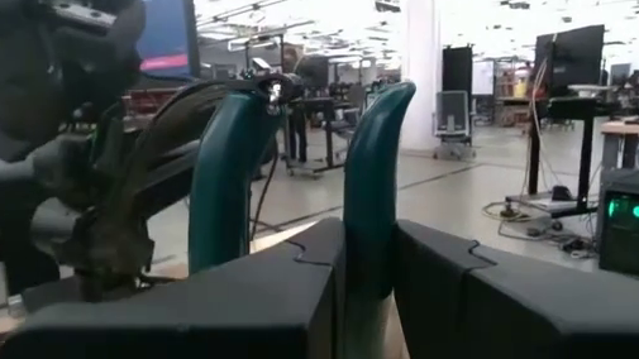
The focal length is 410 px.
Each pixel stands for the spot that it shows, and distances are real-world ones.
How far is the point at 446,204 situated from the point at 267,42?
319.5cm

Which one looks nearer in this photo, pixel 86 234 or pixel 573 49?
pixel 86 234

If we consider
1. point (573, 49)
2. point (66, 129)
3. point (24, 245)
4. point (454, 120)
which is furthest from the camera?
point (454, 120)

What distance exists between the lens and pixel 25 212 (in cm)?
65.1

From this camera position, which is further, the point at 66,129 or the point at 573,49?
the point at 573,49

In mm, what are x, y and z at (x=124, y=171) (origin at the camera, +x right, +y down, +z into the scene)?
(-185, -8, 393)

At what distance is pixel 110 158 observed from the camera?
38.0 cm

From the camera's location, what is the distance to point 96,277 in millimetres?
404

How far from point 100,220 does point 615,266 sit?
3.010 m

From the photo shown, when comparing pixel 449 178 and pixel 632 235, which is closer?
pixel 632 235

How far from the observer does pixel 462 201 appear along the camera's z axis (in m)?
4.079

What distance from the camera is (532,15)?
4.871m

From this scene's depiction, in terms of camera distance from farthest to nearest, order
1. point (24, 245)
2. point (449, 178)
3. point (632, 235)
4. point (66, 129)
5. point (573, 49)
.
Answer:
point (449, 178)
point (573, 49)
point (632, 235)
point (24, 245)
point (66, 129)

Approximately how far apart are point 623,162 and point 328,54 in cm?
392.1

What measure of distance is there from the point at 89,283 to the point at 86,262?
0.035 meters

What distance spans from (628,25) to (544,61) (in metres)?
2.077

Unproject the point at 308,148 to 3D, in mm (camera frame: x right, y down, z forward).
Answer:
(-163, -459, 6030)

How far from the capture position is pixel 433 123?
5.897m

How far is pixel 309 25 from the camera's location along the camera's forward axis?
5.590 m

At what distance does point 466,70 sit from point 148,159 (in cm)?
574.0

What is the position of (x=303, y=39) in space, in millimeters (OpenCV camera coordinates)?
(-223, -1925, 5582)

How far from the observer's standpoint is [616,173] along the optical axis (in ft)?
8.453

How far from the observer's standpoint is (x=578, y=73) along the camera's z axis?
10.083ft
